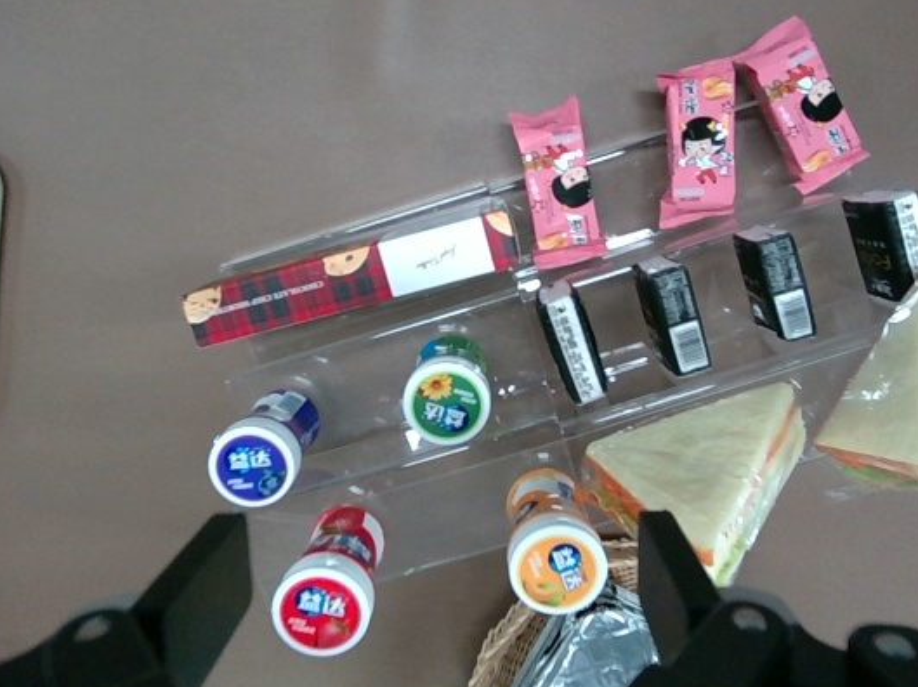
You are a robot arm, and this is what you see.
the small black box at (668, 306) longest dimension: 3.2 inches
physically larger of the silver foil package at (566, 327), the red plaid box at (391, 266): the red plaid box
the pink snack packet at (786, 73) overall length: 4.8 inches
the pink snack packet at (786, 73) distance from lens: 19.4 inches
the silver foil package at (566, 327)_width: 1.2 inches
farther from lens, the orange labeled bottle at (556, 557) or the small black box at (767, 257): the small black box
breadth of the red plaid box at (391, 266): 1.6 inches
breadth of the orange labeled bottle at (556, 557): 2.0 inches
